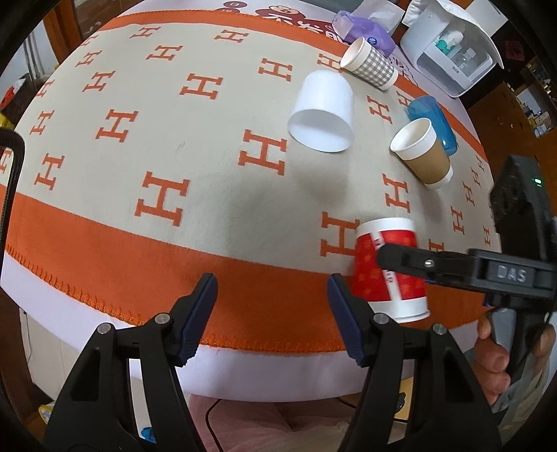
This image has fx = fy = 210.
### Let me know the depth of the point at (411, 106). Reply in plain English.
The depth is 28 centimeters.

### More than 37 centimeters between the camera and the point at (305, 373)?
No

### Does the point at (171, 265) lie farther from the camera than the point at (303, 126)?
No

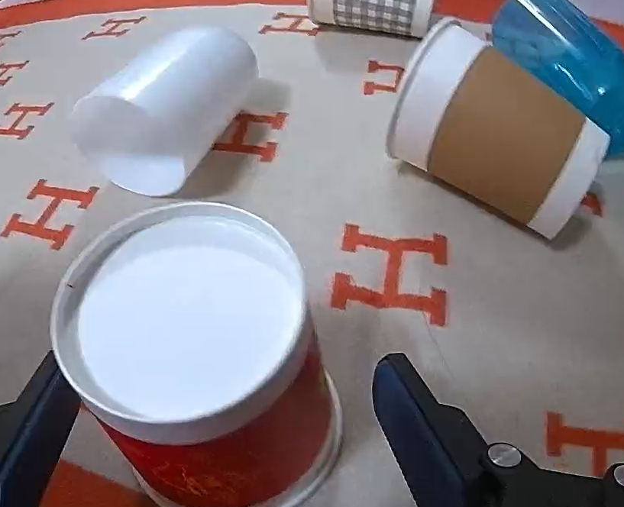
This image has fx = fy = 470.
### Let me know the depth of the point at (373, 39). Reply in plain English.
The depth is 33 centimeters.

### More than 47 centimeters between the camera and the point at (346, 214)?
No

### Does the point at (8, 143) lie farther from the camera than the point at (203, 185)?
Yes

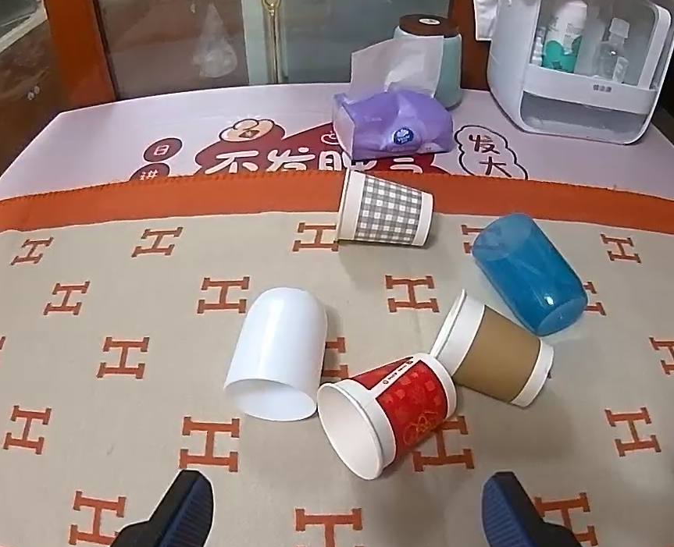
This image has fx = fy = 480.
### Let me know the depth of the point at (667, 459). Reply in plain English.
The depth is 32 centimeters.

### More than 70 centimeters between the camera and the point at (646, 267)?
No

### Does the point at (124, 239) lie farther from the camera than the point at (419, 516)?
Yes

